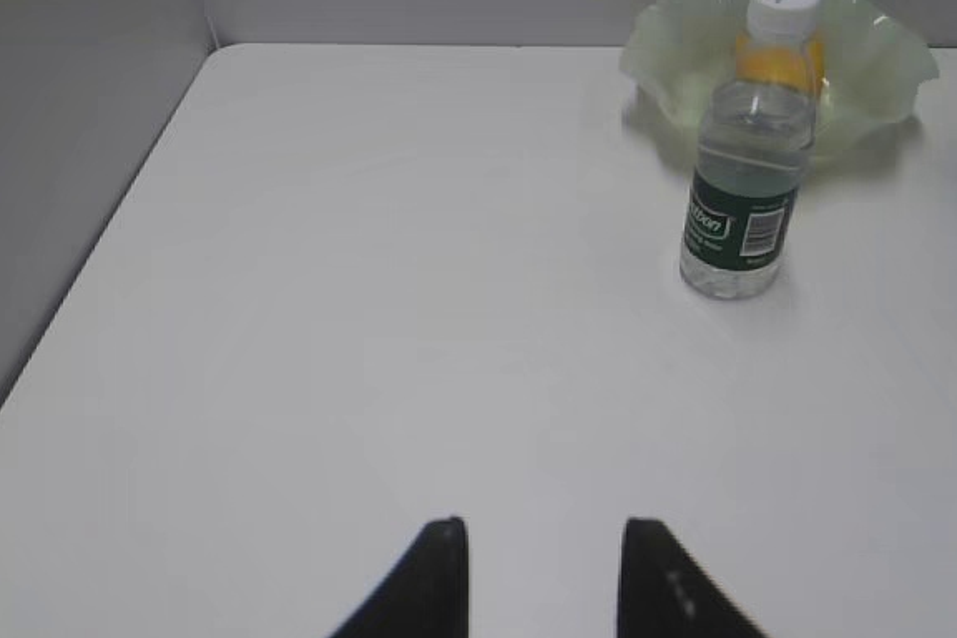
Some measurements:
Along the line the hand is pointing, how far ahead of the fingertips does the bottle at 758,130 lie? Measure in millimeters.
It's 323 millimeters.
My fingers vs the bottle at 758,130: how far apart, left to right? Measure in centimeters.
11.2 centimeters to the right, approximately.
